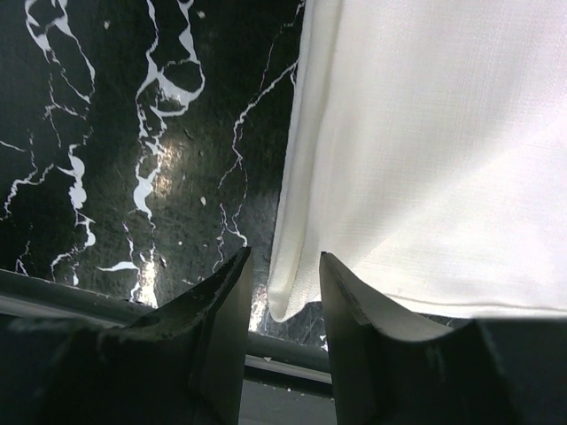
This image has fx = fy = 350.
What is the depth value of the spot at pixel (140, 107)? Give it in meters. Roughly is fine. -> Maybe 0.16 meters.
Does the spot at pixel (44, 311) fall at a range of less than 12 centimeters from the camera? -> no
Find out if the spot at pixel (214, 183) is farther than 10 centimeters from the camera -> yes
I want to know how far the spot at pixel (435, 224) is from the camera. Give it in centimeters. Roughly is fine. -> 18 centimeters or so.
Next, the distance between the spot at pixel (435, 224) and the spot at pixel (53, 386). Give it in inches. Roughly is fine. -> 7 inches or so.
